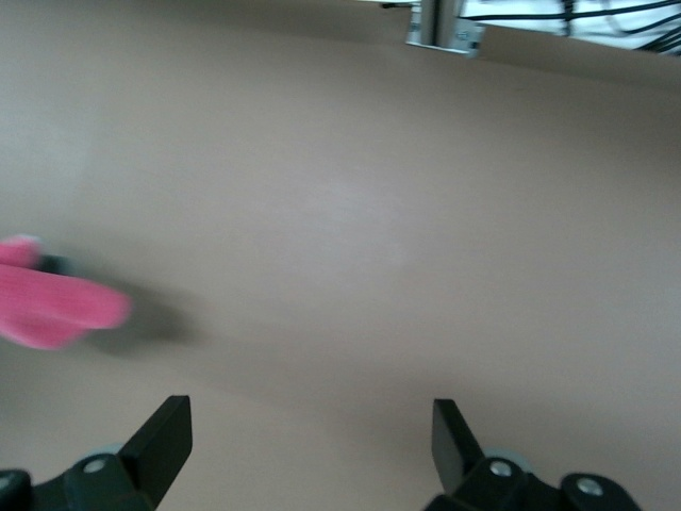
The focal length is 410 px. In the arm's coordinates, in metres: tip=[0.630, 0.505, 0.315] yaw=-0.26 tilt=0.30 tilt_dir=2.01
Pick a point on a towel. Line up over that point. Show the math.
Towel: at (53, 303)
Going straight down, the gripper lands at: (385, 338)
Error right in the picture ≈ -0.332 m
Error up in the picture ≈ 0.044 m
Picture right, in the arm's axes = (cos(yaw), sin(yaw)) = (cos(-0.26), sin(-0.26)) = (0.966, -0.257)
Picture up, in the arm's axes = (-sin(yaw), cos(yaw)) = (0.257, 0.966)
Move = error right · picture right + error up · picture up = -0.332 · (0.966, -0.257) + 0.044 · (0.257, 0.966) = (-0.309, 0.128) m
Goal = tip + move = (0.630, 0.505) + (-0.309, 0.128) = (0.321, 0.633) m
Distance to move = √((-0.309)² + 0.128²) = 0.334 m
Lined up to begin with (within 0.02 m)? 0.334 ≥ 0.02, so no
